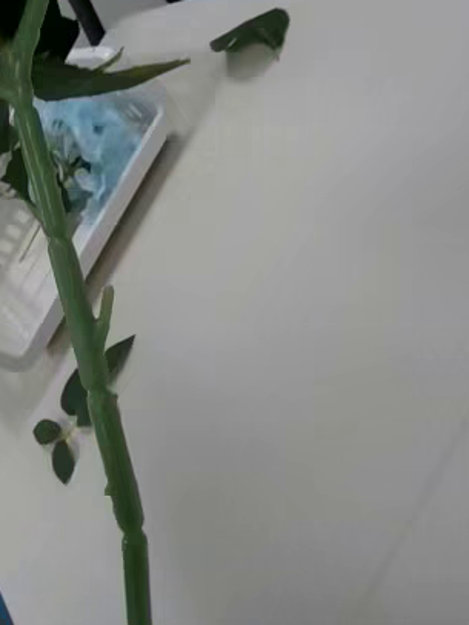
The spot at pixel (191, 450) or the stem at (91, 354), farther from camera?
The more distant is the spot at pixel (191, 450).
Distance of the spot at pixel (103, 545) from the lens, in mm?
504 millimetres.
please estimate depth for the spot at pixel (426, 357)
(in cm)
Close to 37.8 centimetres.
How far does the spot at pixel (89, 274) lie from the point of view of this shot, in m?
Looks like 0.721 metres.
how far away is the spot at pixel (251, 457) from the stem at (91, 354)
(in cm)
Estimated: 32.3 centimetres.
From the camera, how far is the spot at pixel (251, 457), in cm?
Its depth is about 43.6 centimetres.
